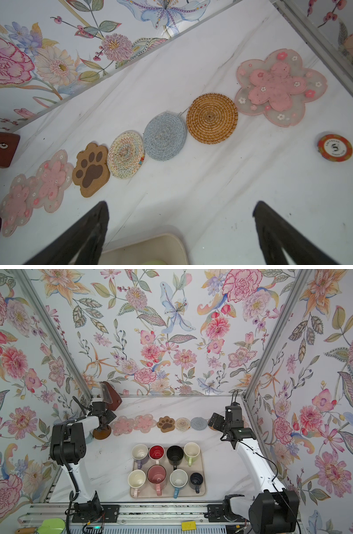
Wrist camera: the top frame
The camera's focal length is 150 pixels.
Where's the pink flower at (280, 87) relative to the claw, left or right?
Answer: right
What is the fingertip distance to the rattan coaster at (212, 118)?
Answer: 23.8 cm
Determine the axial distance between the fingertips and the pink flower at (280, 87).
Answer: 22.4 cm
